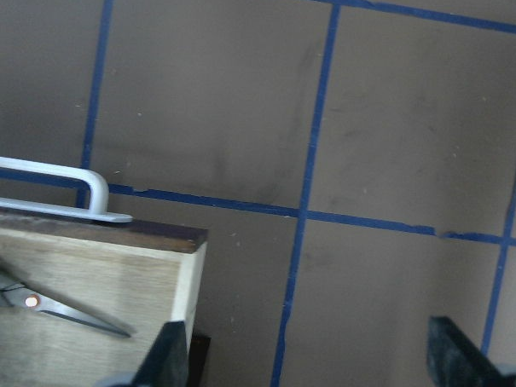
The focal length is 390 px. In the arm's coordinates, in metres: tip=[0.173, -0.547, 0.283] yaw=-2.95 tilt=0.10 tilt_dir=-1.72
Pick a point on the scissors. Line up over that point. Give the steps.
Scissors: at (15, 293)
Where the gripper would land: (278, 234)
Error right in the picture: about -0.216 m
Error up in the picture: about -0.027 m
Picture right, in the arm's axes = (cos(yaw), sin(yaw)) = (cos(-2.95), sin(-2.95)) = (-0.982, -0.190)
Picture up, in the arm's axes = (-sin(yaw), cos(yaw)) = (0.190, -0.982)
Move = error right * picture right + error up * picture up = -0.216 * (-0.982, -0.190) + (-0.027) * (0.190, -0.982) = (0.207, 0.068) m
Target = tip + move = (0.173, -0.547) + (0.207, 0.068) = (0.380, -0.479) m
Length of the move = sqrt(0.207^2 + 0.068^2) = 0.218 m
Already lined up (within 0.02 m)? 0.218 >= 0.02, so no
